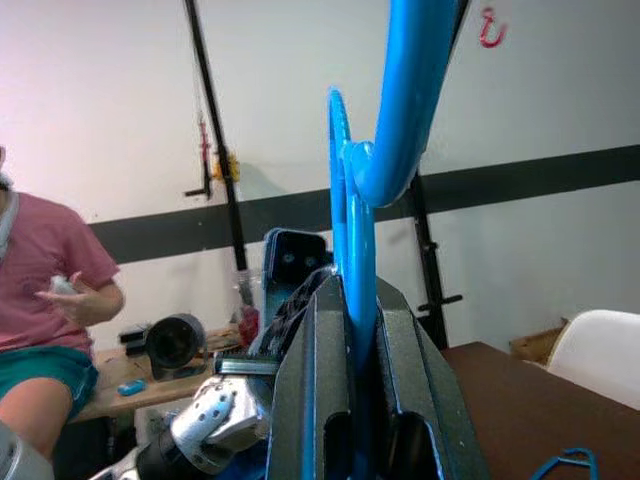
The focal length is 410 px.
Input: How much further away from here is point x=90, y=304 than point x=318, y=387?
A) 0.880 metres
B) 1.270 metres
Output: A
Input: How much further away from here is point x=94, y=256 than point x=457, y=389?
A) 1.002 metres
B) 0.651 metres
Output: A
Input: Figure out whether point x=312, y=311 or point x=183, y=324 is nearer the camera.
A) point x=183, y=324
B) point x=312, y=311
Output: B
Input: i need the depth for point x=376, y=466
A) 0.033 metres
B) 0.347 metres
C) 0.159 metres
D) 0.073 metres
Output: D
